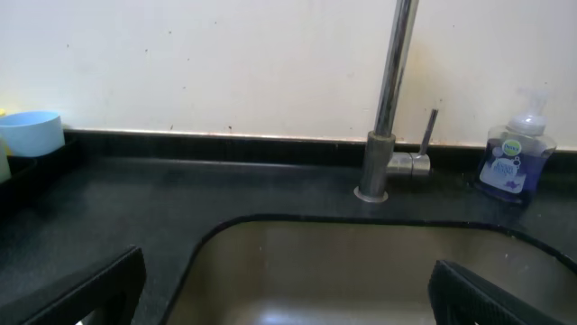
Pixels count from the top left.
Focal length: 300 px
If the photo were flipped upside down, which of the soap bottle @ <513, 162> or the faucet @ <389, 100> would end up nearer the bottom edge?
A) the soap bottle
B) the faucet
B
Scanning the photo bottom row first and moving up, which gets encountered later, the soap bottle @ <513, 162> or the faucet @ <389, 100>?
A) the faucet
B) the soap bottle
A
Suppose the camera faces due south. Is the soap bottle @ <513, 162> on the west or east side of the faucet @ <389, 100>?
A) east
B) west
B
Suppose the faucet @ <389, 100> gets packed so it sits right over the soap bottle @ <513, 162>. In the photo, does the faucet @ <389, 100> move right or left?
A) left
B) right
B
